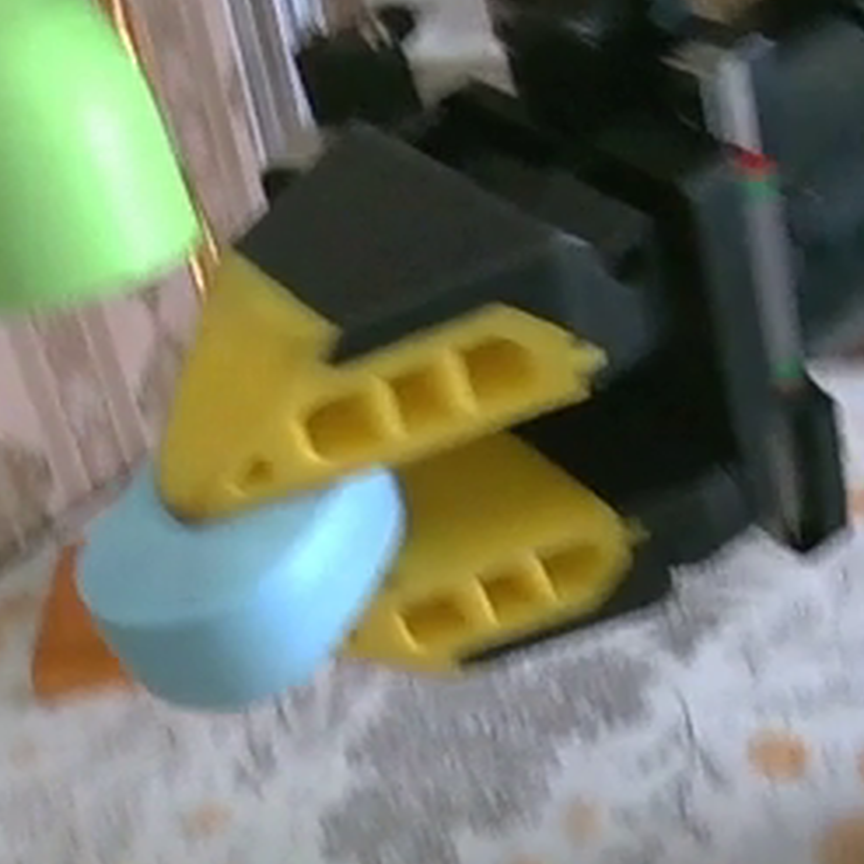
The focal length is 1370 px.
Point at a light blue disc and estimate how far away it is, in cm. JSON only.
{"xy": [225, 610], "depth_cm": 19.2}
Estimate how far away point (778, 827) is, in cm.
40.8
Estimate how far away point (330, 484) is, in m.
0.20
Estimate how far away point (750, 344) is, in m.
0.20
